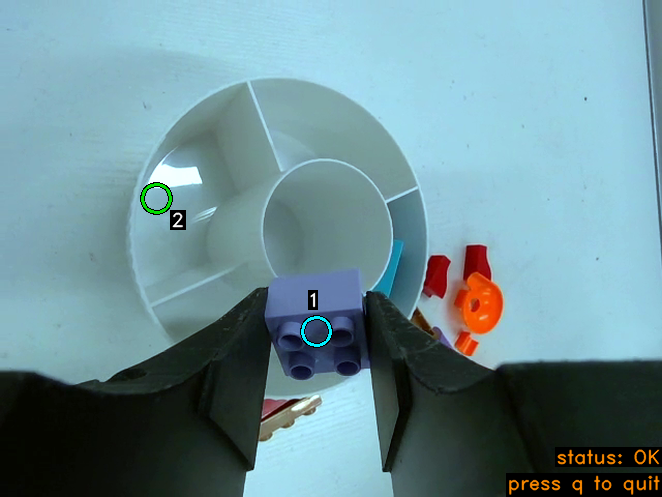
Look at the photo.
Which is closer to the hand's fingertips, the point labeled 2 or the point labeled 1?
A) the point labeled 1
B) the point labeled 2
A

